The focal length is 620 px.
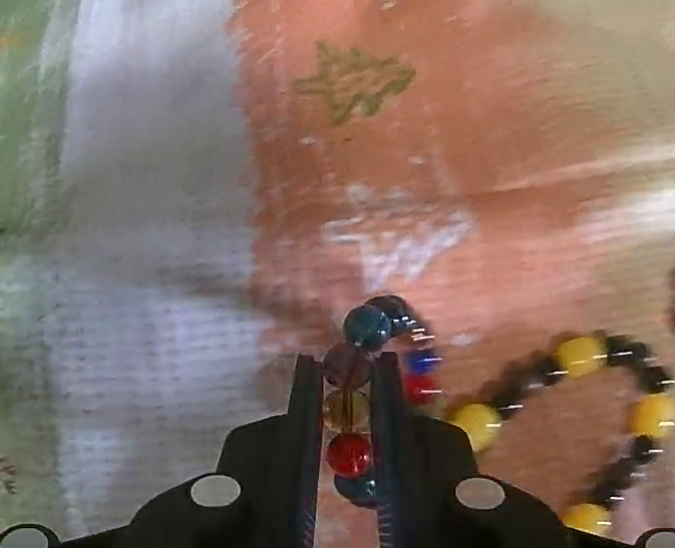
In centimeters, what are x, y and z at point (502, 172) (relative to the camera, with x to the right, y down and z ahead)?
(5.4, -3.3, 19.5)

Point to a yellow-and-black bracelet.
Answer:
(575,427)

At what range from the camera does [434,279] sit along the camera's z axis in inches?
7.12

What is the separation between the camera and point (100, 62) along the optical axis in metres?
0.205

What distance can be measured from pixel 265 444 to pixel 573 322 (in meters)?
0.129

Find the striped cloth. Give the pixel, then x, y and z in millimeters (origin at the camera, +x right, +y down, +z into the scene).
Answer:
(154, 126), at (-62, -49, 197)

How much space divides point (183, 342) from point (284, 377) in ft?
0.099

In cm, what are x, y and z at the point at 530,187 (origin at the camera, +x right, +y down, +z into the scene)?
(6.3, -2.7, 19.2)

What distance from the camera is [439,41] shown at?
0.709 feet

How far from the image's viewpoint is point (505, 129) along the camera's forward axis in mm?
202

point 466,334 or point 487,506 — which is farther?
point 466,334

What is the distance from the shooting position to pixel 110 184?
0.187m

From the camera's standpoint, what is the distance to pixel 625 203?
0.190 meters

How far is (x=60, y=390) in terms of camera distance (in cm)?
16.2

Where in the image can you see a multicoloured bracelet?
(355, 406)

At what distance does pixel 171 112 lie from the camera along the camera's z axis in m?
0.200

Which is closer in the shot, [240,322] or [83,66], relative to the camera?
[240,322]

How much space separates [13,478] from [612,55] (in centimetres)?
25.6

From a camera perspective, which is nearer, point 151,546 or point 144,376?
point 151,546

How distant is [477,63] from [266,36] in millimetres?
79
